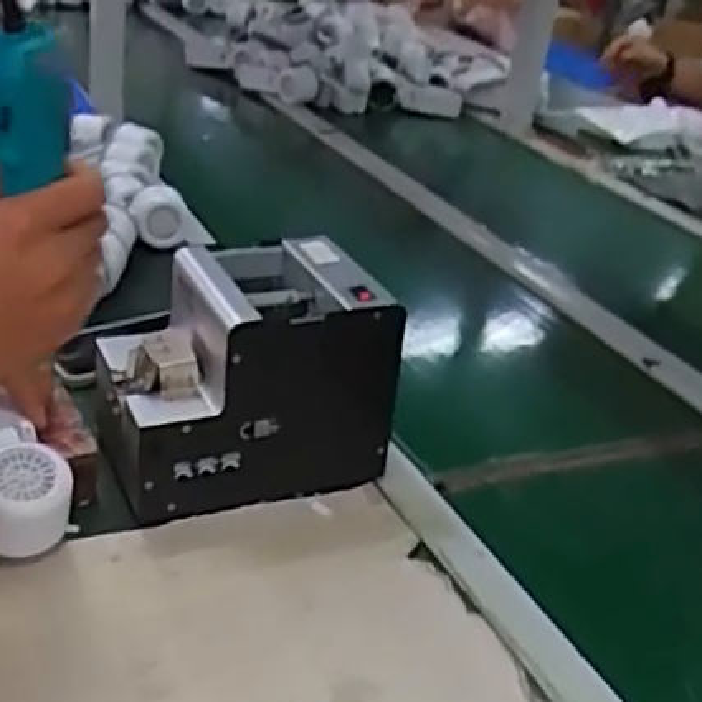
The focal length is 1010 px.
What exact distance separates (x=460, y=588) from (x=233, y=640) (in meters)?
0.144

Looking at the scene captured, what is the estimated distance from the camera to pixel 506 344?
217.0 cm

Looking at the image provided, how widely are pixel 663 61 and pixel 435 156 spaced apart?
424 millimetres

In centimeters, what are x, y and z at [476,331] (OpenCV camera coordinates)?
(26.6, -4.2, 215.8)

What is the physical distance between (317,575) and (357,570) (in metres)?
0.025

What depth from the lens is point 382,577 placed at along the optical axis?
63.8 cm

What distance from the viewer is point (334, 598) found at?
2.049ft

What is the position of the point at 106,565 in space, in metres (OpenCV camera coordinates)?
(-0.151, 0.133, 0.620)

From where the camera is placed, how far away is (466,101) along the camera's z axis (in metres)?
1.580

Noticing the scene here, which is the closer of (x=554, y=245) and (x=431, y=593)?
(x=431, y=593)

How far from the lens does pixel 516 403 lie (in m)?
2.234

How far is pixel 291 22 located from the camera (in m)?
1.662

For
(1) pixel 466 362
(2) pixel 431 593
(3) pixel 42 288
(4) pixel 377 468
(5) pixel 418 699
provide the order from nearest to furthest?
(3) pixel 42 288, (5) pixel 418 699, (2) pixel 431 593, (4) pixel 377 468, (1) pixel 466 362

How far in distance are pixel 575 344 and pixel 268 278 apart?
4.759 ft

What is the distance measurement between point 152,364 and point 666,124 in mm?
1123

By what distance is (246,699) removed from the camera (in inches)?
21.70

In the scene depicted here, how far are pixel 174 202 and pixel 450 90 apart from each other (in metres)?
0.736

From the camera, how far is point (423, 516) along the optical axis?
0.689 metres

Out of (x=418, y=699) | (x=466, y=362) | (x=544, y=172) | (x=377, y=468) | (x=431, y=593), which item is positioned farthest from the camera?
(x=466, y=362)

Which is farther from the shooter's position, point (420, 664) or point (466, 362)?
point (466, 362)

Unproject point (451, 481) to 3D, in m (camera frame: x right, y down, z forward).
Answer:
(0.074, 0.095, 0.743)

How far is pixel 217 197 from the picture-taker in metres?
1.937
